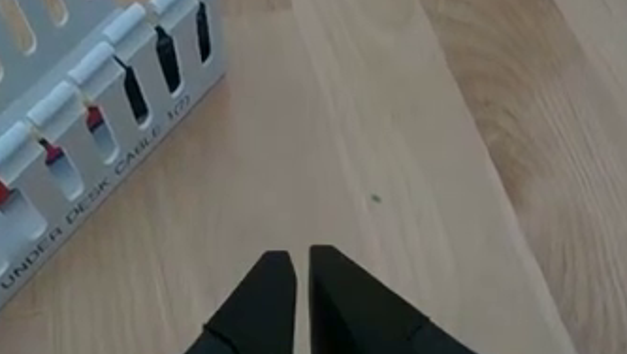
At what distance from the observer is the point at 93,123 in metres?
0.167

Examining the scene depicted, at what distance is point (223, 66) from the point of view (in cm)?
19.6

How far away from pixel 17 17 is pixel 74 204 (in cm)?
8.9

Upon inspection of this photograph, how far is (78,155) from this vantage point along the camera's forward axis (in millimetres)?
154

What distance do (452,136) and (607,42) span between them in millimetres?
65

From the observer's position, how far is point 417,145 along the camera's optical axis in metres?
0.189

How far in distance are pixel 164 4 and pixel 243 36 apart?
0.052 meters

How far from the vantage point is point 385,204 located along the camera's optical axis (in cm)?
17.9

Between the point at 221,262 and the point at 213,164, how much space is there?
3.2 centimetres

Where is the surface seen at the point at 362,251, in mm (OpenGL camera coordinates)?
(13, -20, -171)

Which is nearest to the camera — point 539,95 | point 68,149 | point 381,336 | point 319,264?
point 381,336

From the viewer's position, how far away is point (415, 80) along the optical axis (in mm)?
201

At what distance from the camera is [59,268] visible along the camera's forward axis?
0.540ft

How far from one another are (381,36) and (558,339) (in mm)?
107

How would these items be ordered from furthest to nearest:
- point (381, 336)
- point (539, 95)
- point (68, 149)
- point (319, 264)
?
point (539, 95) → point (68, 149) → point (319, 264) → point (381, 336)

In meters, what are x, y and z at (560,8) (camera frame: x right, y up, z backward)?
(0.083, 0.057, -0.218)

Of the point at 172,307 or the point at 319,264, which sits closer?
the point at 319,264

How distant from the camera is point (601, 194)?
183mm

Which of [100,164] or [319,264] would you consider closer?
[319,264]

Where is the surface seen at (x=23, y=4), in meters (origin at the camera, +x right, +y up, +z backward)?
(-0.089, 0.053, -0.177)

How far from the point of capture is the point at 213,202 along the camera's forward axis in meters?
0.177

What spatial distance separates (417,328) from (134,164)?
12.5cm
